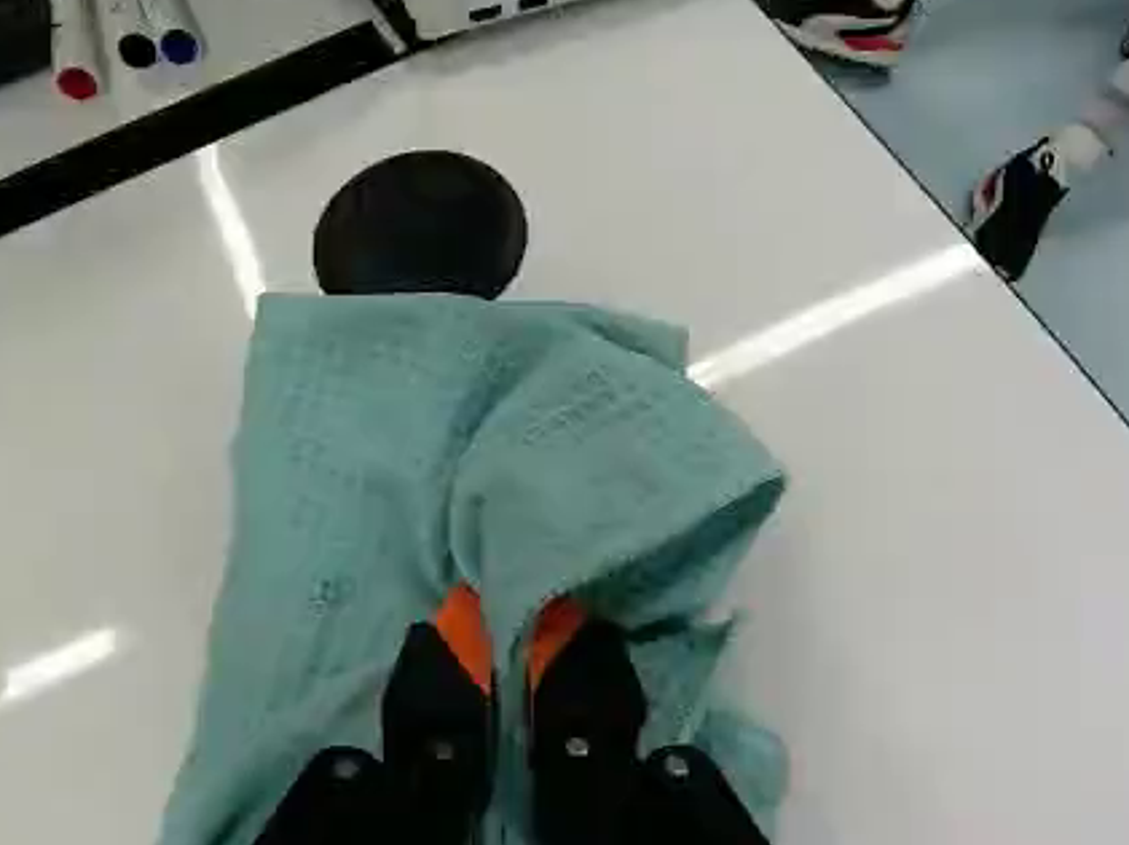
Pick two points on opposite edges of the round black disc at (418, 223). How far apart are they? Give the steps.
Actual span ≈ 8.9 cm
Endpoints: (321, 220), (527, 227)
Apparent span = √((527 − 321)² + (227 − 220)²) = 206 px
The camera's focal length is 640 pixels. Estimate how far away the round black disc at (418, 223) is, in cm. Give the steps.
Distance from the camera = focal length × actual span ÷ apparent span = 640 × 8.9 ÷ 206 = 27.7 cm
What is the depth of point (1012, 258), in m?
1.06
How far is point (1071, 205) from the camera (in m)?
1.15
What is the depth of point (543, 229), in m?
0.27
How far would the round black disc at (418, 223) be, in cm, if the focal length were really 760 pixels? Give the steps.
Distance from the camera = focal length × actual span ÷ apparent span = 760 × 8.9 ÷ 206 = 32.8 cm
